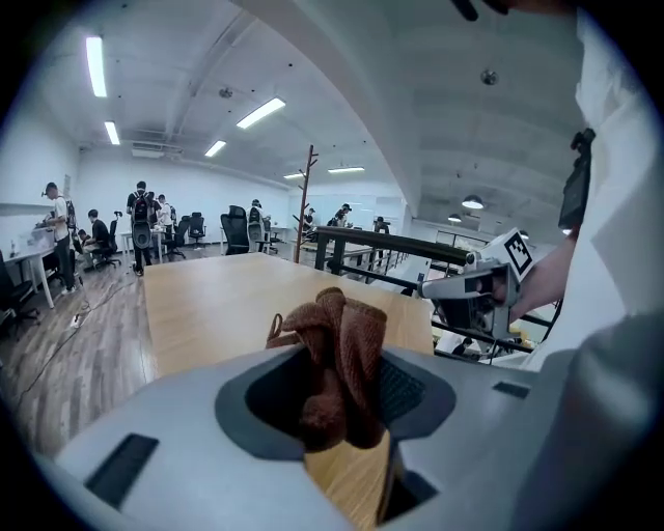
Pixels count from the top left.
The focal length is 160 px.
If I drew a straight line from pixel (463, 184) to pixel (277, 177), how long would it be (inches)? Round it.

263 inches or so.

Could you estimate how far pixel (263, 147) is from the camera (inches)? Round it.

Close to 151 inches.

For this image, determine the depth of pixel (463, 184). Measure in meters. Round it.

Roughly 3.57 meters.

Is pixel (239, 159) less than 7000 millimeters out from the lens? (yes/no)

Yes.

